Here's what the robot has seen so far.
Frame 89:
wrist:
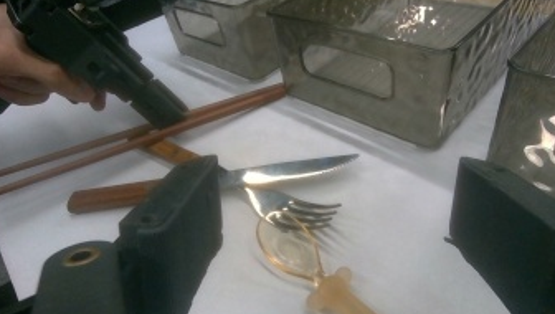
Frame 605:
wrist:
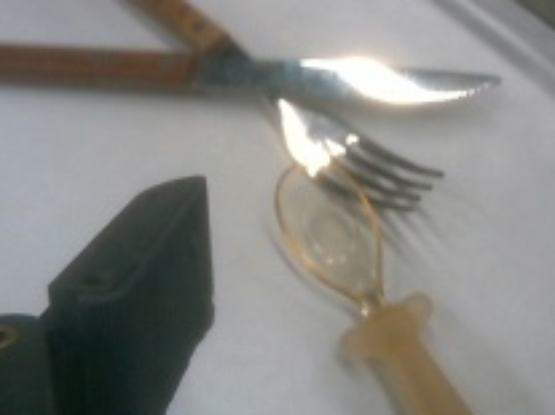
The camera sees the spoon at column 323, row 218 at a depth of nineteen centimetres.
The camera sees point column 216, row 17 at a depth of twenty-four centimetres.
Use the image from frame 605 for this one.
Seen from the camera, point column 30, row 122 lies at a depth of twenty-three centimetres.
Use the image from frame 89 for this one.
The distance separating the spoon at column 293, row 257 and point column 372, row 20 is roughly twenty-nine centimetres.
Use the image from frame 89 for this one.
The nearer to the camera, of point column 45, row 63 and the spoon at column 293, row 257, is the spoon at column 293, row 257.
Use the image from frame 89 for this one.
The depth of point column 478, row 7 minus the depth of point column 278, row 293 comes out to twenty centimetres.
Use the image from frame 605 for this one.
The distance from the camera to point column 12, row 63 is twenty-three centimetres.
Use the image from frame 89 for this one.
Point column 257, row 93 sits thirty-two centimetres from the camera.
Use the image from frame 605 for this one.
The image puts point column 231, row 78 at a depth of twenty-one centimetres.
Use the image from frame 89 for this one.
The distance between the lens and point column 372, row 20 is thirty-nine centimetres.
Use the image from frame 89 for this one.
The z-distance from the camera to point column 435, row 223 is twenty centimetres.
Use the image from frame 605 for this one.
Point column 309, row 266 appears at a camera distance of eighteen centimetres.
